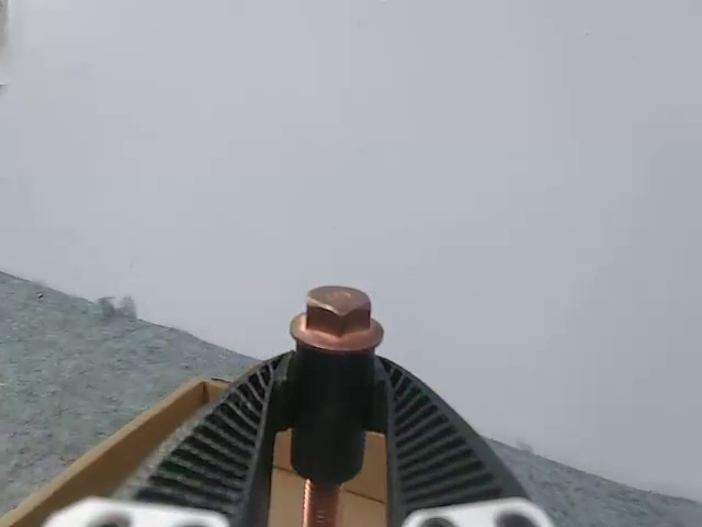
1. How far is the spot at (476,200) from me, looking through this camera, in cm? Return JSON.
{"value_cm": 43.7}
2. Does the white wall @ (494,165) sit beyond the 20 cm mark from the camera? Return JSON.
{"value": true}
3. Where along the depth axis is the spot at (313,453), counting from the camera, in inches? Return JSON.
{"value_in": 4.8}
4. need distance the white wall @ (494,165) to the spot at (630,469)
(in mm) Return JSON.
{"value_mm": 287}
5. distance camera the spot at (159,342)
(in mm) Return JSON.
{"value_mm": 545}
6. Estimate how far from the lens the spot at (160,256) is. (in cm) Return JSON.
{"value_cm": 56.5}
